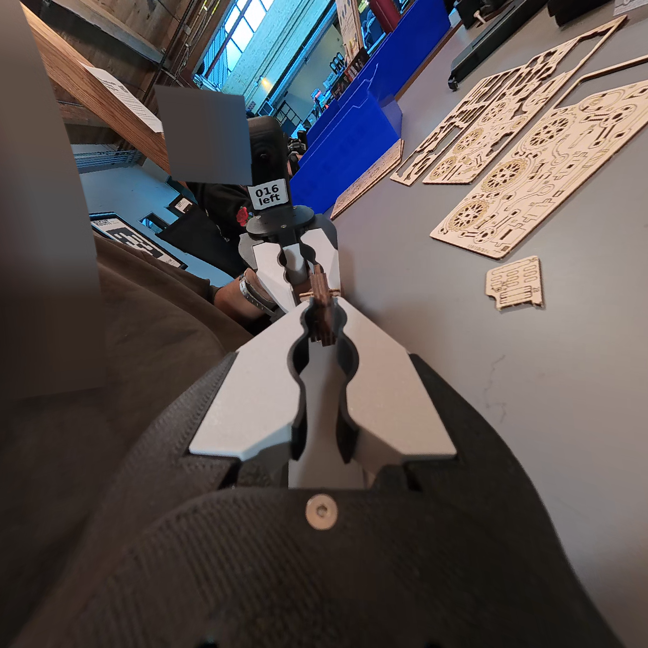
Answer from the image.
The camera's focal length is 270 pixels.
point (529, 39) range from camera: 13.3 inches
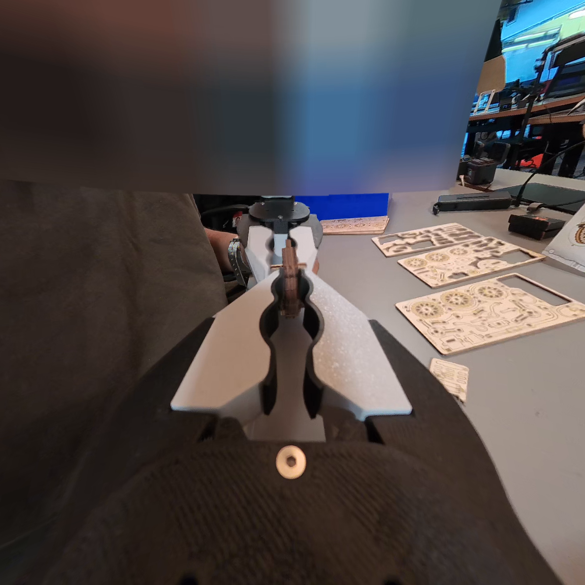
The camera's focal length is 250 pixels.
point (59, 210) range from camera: 7.0 inches
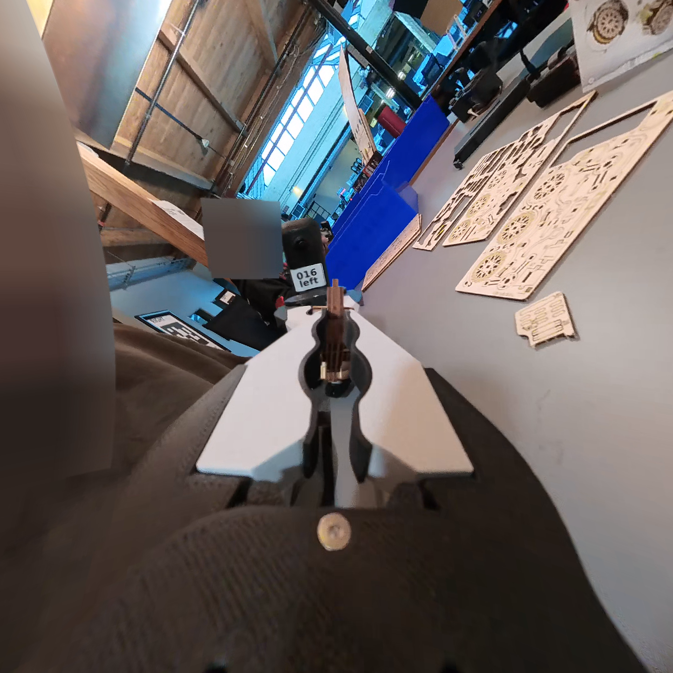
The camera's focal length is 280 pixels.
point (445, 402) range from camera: 3.2 inches
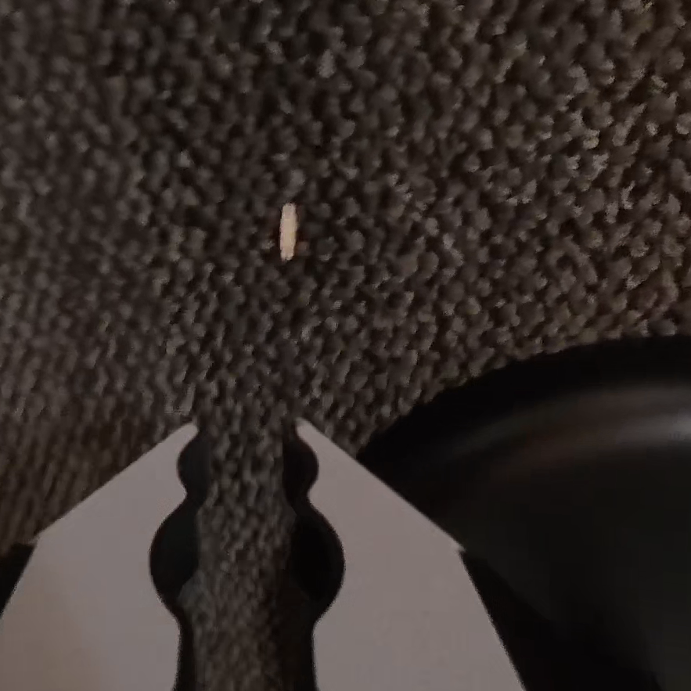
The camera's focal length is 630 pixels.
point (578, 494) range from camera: 8.1 inches
